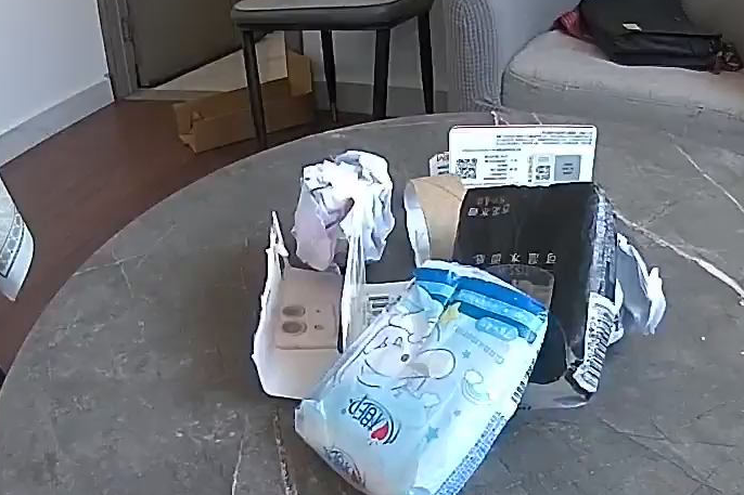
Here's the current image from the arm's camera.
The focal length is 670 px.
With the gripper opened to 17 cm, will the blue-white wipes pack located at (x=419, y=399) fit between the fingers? Yes.
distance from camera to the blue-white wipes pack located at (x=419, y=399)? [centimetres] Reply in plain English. The distance between the lens and the blue-white wipes pack located at (x=419, y=399) is 19.1 cm.
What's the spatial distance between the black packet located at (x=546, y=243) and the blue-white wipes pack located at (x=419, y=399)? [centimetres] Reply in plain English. In the real scene, the black packet located at (x=546, y=243) and the blue-white wipes pack located at (x=419, y=399) are separated by 6.8 cm, point to point.
